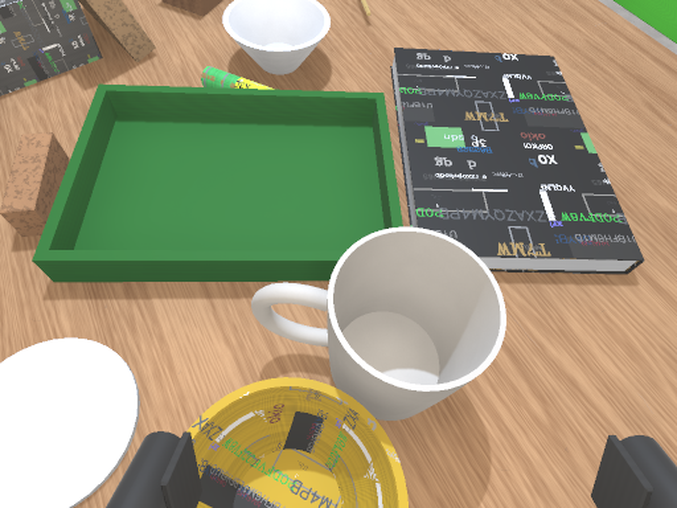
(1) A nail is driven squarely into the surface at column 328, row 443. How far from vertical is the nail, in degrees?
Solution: 67 degrees
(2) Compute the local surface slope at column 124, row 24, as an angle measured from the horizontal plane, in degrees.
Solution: 90 degrees
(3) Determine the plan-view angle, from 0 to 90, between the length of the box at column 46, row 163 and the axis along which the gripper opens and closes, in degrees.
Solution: 80 degrees
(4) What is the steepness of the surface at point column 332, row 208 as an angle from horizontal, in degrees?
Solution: 0 degrees
